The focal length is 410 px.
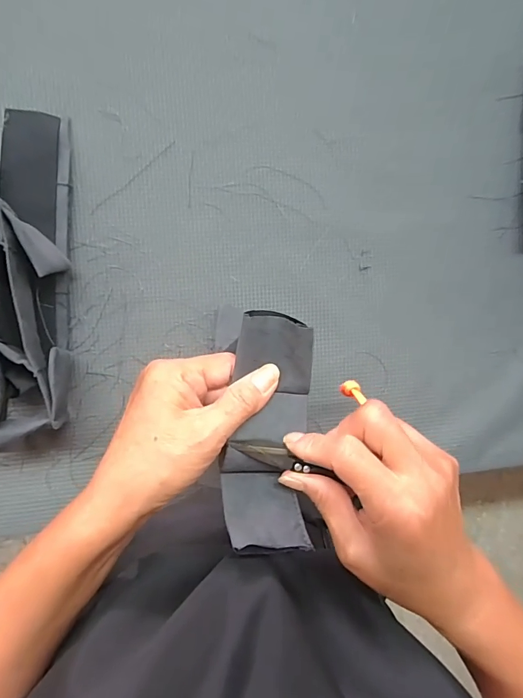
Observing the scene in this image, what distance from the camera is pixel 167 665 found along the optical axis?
16.4 cm

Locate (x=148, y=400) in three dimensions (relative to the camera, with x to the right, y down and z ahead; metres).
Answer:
(-0.057, 0.026, 0.204)

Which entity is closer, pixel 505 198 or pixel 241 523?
pixel 241 523

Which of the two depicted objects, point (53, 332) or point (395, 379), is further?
point (395, 379)

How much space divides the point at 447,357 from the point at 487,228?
0.389 feet

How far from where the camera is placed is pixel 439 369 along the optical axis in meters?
0.354

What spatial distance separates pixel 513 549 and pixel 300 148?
148.2 centimetres

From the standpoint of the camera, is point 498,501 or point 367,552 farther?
point 498,501

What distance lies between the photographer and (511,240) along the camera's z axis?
1.181 ft

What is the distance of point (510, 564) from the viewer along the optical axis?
130.0 cm

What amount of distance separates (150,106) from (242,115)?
7.2 centimetres

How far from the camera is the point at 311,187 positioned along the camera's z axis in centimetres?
33.0

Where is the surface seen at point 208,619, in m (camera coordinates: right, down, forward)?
(-0.023, 0.120, 0.180)

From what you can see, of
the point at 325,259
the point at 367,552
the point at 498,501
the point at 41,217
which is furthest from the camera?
the point at 498,501

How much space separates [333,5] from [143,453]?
368 mm

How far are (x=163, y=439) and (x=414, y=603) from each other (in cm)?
14.8

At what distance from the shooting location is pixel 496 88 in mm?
357

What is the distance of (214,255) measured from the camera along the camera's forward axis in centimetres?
32.4

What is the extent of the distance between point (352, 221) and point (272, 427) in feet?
0.650

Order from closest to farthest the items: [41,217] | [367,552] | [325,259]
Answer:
[367,552] → [41,217] → [325,259]

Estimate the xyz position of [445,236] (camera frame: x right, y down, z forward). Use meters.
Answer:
(0.159, -0.097, 0.350)

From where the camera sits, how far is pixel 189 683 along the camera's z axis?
6.15 inches

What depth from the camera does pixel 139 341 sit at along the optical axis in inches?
12.57
